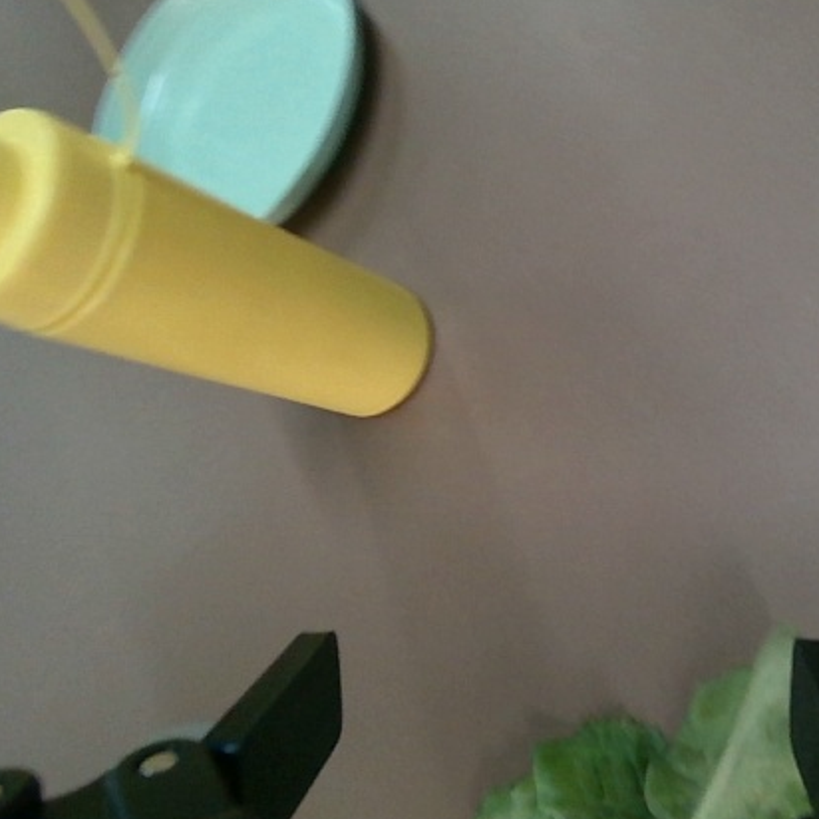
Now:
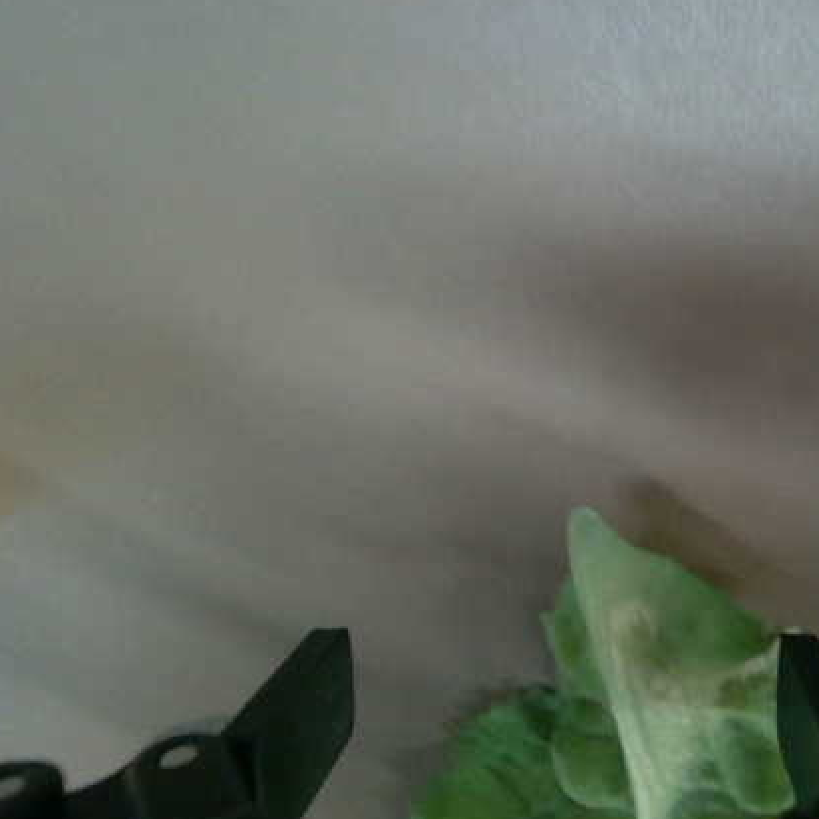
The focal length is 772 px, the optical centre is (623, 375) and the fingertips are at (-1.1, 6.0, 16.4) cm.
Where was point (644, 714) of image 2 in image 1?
[741, 762]
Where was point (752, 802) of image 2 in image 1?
out of view
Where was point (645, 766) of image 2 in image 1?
[717, 796]
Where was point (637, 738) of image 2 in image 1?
[725, 777]
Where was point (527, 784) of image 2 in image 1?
[609, 780]
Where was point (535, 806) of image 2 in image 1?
[607, 797]
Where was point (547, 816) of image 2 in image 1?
[608, 810]
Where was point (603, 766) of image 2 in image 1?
[675, 796]
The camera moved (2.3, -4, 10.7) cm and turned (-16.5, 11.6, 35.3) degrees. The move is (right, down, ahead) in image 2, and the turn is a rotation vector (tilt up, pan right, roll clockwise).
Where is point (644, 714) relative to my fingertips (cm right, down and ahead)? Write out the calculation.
Match in image 1: (741, 762)
Lens distortion: small
Corrected for the turn = (741, 762) rotated by (16.5, -11.6, -35.3) degrees = (706, 440)
Parallax in y = 440 − 714 = -274 px
Pixels from centre = 440 − 375 = 65 px
Depth = (focal length × move down − pixels from centre × move ahead) / parallax = (772 × (-4) − 65 × 10.7) / (-274) = (-3088 − 695.5) / (-274) = -3783.5 / (-274) = 13.8 cm
Right of the camera = (x − centre x) × depth / focal length = (644 − 623) × 13.8 / 772 = 0.4 cm
Down from the camera = (y − centre y) × depth / focal length = (714 − 375) × 13.8 / 772 = 6.1 cm
Offset = (right, down, depth) − fingertips = (0.4, 6.1, 13.8) − (-1.1, 6.0, 16.4) = (1.5, 0.1, -2.6) cm
Between the fingers? maybe
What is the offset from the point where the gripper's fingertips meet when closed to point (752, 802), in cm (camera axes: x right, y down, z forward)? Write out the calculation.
Match in image 1: out of view, so can't triangulate
Estimated depth ≈ 15.7 cm
Right of the camera = (x − centre x) × depth / focal length = (752 − 623) × 15.7 / 772 = 2.6 cm
Down from the camera = (y − centre y) × depth / focal length = (802 − 375) × 15.7 / 772 = 8.7 cm
Offset = (right, down, depth) − fingertips = (2.6, 8.7, 15.7) − (-1.1, 6.0, 16.4) = (3.7, 2.7, -0.7) cm
Between the fingers? no
